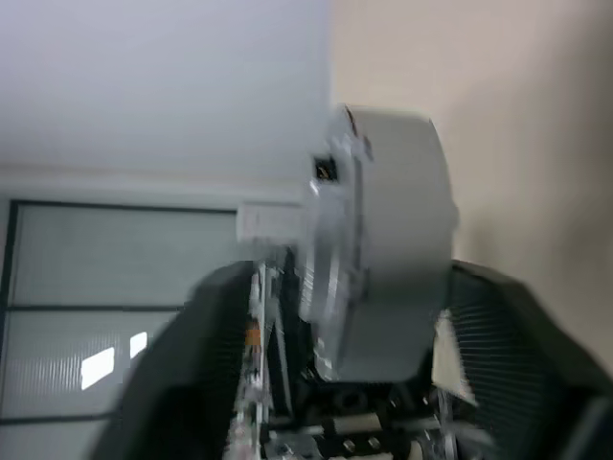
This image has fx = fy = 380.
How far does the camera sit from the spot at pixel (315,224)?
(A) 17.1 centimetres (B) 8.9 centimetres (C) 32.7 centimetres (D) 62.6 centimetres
(B)
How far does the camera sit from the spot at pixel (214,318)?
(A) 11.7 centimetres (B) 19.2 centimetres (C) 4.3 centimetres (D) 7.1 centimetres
(D)
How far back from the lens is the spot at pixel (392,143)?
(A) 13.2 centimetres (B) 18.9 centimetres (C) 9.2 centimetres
(C)
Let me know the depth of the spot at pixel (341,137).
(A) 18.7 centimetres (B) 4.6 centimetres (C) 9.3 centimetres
(C)
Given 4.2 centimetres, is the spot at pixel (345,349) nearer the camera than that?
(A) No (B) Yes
(A)
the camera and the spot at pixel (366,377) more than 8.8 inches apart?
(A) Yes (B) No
(B)
